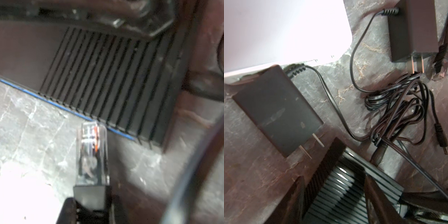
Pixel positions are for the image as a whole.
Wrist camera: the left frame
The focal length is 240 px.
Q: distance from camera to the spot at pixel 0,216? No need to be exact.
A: 115mm.
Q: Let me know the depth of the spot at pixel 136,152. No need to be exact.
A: 109mm.
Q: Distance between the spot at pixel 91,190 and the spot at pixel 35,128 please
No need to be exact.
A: 46mm.
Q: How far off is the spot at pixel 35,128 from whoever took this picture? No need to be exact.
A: 120mm.
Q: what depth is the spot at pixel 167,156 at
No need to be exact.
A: 107mm.
